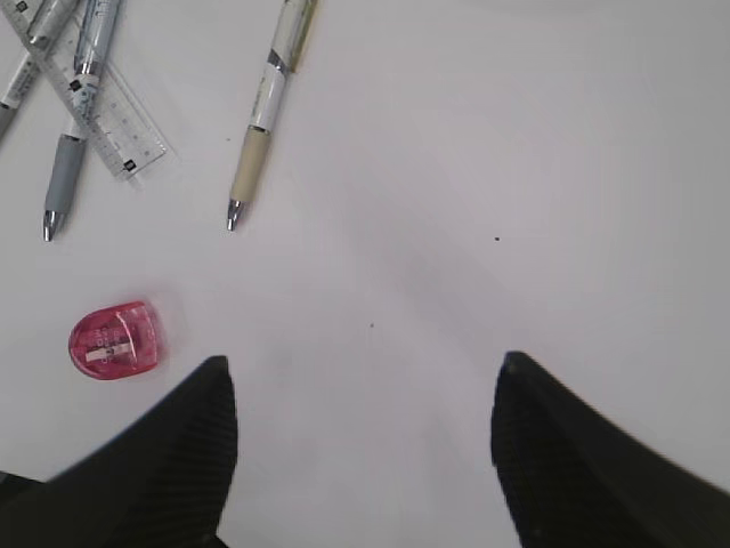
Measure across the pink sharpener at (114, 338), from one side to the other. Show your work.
True size: about 3.6 cm
Edge pixels: (107, 308), (124, 377)
Apparent size = sqrt((124 - 107)^2 + (377 - 308)^2) = 71 px
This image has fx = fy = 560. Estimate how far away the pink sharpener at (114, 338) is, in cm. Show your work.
Distance = focal length * true size / apparent size = 560 * 3.6 / 71 = 28.4 cm
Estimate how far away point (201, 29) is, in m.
0.297
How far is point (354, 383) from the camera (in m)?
0.297
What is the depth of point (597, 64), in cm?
29.3
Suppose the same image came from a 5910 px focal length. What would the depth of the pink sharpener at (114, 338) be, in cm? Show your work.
Distance = focal length * true size / apparent size = 5910 * 3.6 / 71 = 299.7 cm
